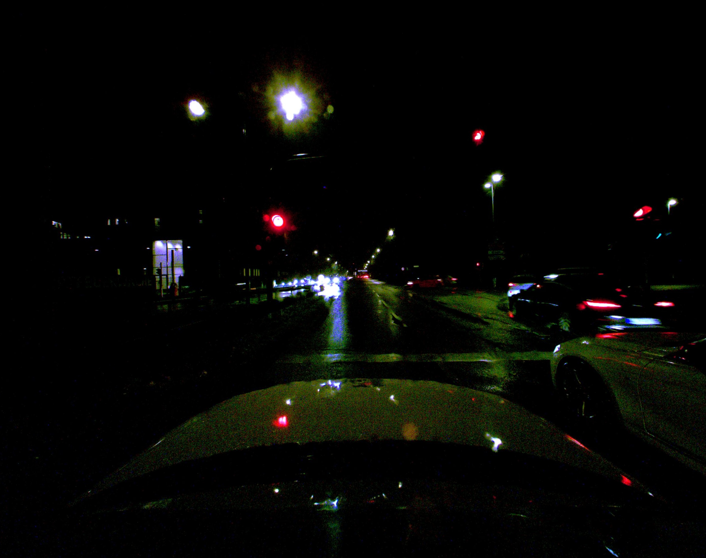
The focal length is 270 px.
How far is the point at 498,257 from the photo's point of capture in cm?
2532

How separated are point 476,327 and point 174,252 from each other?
102 ft

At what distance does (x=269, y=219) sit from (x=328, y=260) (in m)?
33.4

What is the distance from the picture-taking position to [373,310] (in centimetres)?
1227

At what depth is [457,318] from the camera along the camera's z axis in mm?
9538

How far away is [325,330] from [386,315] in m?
3.55

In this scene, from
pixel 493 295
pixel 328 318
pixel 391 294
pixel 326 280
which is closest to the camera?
pixel 328 318

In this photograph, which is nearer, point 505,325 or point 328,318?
point 505,325

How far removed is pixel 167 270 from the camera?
28.7 m

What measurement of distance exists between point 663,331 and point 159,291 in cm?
3343

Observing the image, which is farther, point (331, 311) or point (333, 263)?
point (333, 263)

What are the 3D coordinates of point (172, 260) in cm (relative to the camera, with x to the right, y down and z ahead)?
(-1893, -193, 2887)

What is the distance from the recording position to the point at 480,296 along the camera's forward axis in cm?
1763

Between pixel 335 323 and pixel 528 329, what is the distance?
5730mm

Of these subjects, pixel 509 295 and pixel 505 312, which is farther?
pixel 509 295

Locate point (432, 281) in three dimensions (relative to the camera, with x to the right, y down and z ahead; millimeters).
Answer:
(8138, 241, 27509)

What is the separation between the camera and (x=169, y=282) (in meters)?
35.2

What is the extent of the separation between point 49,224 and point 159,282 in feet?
120

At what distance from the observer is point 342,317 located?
10.3 meters

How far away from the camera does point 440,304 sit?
13.8 meters

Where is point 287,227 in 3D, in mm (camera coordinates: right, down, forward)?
(-2096, -1628, 8797)

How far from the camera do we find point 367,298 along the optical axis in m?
17.8

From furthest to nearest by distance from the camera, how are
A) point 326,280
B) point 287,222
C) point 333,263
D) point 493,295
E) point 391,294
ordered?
point 326,280, point 333,263, point 391,294, point 493,295, point 287,222
